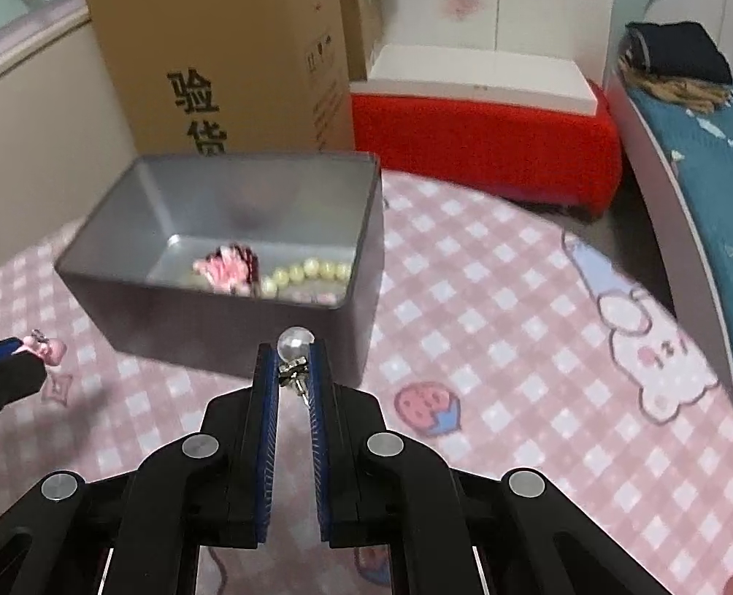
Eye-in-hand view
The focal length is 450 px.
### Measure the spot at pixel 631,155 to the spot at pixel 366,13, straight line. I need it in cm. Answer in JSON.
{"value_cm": 81.6}

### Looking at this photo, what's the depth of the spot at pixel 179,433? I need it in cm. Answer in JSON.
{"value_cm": 19.6}

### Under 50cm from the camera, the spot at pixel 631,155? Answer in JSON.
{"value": false}

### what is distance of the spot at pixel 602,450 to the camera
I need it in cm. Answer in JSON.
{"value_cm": 18.1}

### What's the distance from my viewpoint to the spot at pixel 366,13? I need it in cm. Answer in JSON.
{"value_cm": 104.3}

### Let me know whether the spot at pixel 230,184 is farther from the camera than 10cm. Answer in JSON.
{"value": true}

